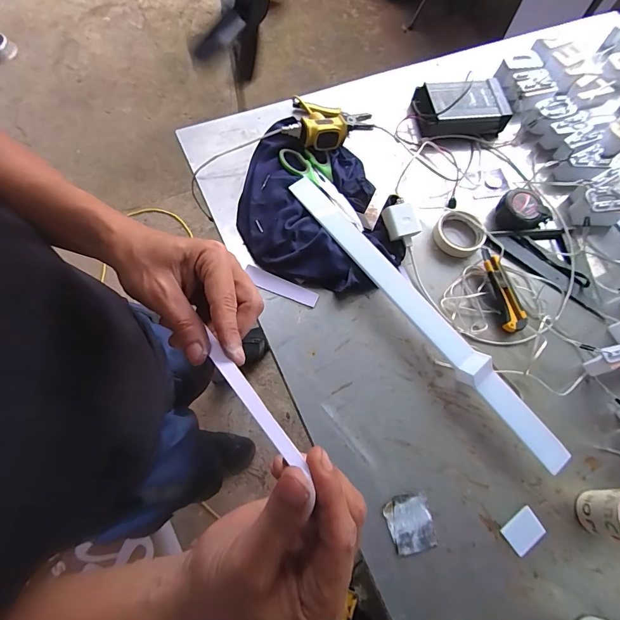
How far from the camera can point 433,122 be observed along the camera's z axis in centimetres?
76.8

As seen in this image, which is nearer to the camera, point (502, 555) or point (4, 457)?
point (4, 457)

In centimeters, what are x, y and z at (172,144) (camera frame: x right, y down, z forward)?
(-66.9, -80.9, 179.9)

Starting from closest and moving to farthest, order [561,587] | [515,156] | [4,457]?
[4,457]
[561,587]
[515,156]

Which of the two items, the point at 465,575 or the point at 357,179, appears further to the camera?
the point at 357,179

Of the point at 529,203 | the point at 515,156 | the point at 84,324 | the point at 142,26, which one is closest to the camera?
the point at 84,324

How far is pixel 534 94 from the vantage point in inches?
32.33

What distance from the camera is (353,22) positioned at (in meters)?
2.231

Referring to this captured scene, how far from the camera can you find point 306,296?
63.2cm

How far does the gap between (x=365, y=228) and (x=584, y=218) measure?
43.7cm

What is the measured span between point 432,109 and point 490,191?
211mm

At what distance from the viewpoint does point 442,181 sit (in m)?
0.750

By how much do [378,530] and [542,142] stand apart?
84.3 centimetres

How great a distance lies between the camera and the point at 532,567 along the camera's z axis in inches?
20.27

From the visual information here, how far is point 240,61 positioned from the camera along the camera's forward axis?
102.9 cm

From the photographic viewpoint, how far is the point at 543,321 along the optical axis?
645 mm

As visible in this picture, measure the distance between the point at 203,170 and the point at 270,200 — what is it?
6.31 inches

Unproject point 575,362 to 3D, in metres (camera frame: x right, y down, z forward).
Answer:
(0.456, 0.090, 0.632)

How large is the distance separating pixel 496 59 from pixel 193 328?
1.100 meters

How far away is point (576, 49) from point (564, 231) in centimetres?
51.7

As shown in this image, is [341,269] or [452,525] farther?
[341,269]

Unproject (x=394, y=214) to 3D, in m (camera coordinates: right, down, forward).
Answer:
(0.150, -0.170, 0.656)

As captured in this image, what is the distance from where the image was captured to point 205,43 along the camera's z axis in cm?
85.8
